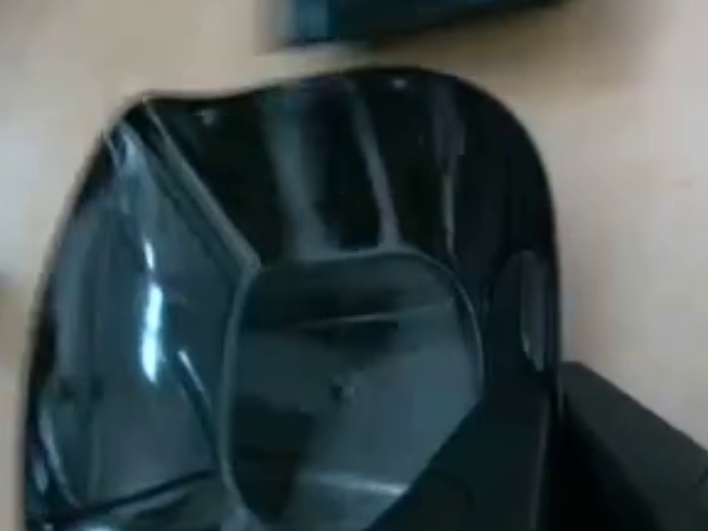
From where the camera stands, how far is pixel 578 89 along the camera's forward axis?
0.13 m

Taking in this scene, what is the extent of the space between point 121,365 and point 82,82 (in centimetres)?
7.4

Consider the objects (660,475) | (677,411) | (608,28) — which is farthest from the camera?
(608,28)

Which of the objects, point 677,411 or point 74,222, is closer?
point 677,411

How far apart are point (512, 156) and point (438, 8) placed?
0.04 metres

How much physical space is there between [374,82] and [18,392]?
8.8 cm

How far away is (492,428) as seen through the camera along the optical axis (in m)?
0.08

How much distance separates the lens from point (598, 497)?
76 millimetres

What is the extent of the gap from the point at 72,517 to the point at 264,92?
0.07 meters

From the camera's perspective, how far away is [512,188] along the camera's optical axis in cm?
11.8

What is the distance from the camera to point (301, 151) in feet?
0.43

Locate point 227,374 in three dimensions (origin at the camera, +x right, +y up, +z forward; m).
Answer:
(-0.019, -0.017, 0.129)

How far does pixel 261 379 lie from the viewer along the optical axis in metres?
0.13

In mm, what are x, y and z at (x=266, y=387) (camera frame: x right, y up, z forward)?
(-13, -19, 128)

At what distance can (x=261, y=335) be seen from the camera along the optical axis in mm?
130

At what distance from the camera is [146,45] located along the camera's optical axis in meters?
0.18

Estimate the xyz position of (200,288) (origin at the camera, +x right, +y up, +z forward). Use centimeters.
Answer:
(-2.4, -0.4, 13.4)

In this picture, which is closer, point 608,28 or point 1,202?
point 608,28

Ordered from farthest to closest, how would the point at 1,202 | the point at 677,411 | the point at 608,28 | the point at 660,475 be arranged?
the point at 1,202
the point at 608,28
the point at 677,411
the point at 660,475

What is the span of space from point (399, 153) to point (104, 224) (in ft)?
0.17

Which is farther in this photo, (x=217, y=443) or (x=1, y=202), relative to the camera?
(x=1, y=202)

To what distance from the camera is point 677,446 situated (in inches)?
2.98

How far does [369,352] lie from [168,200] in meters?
0.04
